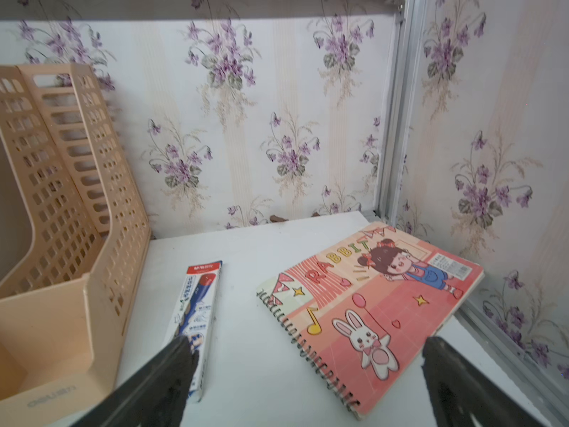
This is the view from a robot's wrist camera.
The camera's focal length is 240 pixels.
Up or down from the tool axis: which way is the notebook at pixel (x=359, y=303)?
down
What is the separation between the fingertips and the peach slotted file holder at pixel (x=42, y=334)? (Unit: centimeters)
29.5
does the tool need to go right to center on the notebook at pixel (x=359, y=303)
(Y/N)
Y
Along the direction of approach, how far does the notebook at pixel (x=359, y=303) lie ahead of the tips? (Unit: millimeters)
166
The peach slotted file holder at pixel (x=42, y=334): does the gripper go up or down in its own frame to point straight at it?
down
